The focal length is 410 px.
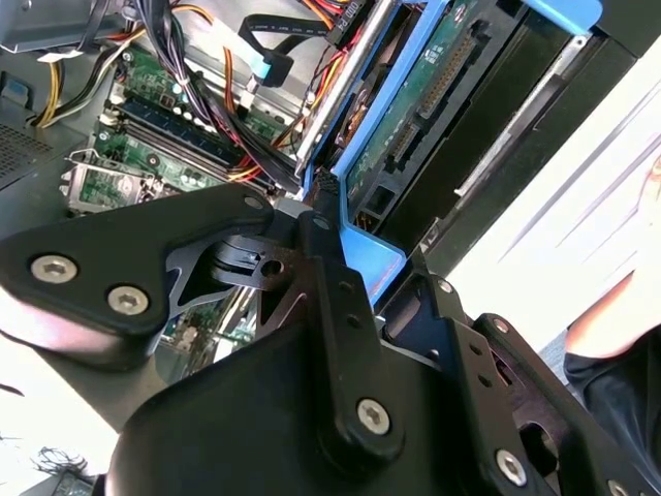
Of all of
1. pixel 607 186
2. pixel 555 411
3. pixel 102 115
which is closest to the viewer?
pixel 555 411

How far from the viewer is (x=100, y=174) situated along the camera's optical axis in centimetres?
36.6

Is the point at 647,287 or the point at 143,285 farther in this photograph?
the point at 647,287

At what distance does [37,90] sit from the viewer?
0.339 meters

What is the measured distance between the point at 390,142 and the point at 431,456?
92mm

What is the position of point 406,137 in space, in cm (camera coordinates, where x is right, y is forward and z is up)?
(2.4, 12.8, 3.4)

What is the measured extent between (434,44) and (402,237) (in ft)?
0.199

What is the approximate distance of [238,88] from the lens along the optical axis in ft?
1.103

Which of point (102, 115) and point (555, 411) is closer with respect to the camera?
point (555, 411)

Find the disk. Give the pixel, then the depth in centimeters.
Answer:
[418, 115], 12.4 centimeters

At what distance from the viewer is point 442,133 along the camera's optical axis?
0.126 meters

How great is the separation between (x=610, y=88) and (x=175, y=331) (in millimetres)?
416

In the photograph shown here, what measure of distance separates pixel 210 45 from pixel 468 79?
272mm

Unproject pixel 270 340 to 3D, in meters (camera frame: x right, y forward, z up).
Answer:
(-0.011, 0.075, -0.017)

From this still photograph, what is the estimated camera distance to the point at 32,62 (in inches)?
12.91

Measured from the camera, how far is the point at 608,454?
0.274 feet

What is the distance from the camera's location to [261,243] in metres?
0.104

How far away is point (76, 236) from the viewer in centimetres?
7.2
